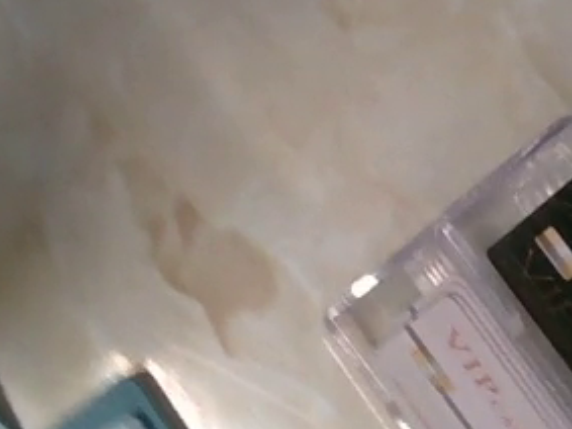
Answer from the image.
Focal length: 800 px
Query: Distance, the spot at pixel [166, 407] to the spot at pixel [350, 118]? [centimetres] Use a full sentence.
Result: As the crow flies, the spot at pixel [166, 407] to the spot at pixel [350, 118] is 9.6cm.
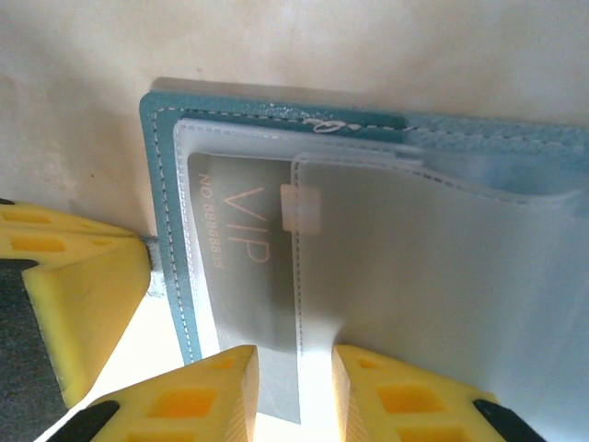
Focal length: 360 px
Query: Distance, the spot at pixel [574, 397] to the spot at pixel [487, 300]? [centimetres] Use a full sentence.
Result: As the crow flies, the spot at pixel [574, 397] to the spot at pixel [487, 300] is 3.1cm.
